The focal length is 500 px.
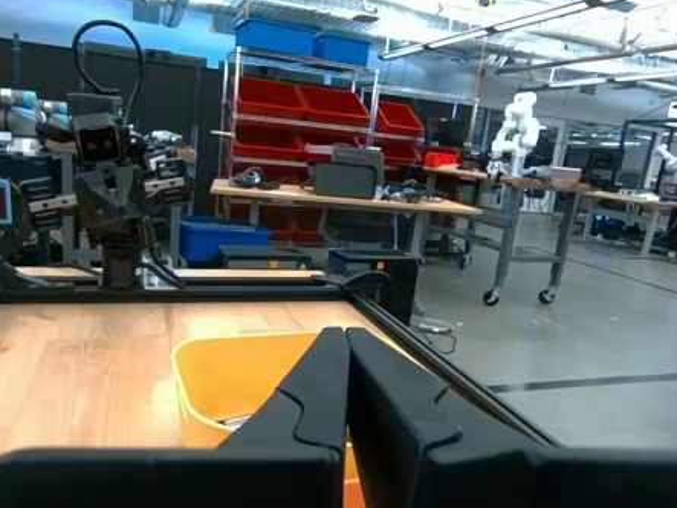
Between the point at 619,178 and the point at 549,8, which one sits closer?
the point at 549,8

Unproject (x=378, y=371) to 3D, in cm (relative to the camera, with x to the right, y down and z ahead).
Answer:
(0.6, 2.0, 8.4)

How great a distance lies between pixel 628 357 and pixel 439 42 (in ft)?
11.275

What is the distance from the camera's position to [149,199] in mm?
577

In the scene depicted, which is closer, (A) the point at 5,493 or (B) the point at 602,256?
(A) the point at 5,493

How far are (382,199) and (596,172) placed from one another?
345.4 cm

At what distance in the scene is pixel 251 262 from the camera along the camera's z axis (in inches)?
92.40

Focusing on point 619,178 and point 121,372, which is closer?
point 121,372

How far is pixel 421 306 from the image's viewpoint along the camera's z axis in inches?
137.90

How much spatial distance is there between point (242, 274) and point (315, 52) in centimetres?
320.1

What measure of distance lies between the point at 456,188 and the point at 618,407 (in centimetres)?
224.1

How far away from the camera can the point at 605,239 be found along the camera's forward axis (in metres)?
6.356

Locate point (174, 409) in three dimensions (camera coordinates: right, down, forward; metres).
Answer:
(-0.155, 0.147, 0.453)

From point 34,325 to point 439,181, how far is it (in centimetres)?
390.4

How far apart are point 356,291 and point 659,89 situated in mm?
6516

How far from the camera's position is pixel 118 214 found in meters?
0.520

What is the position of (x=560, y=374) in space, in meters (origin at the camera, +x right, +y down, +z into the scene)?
(1.161, 0.635, 2.705)

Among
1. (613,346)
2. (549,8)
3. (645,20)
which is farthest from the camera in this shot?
(645,20)

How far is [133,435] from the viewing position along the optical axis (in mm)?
405

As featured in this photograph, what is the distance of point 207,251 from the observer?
8.866 ft

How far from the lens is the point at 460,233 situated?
4.228 meters

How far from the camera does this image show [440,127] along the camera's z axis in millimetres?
4754

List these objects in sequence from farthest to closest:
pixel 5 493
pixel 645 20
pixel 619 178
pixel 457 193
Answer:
pixel 619 178 > pixel 645 20 > pixel 457 193 > pixel 5 493
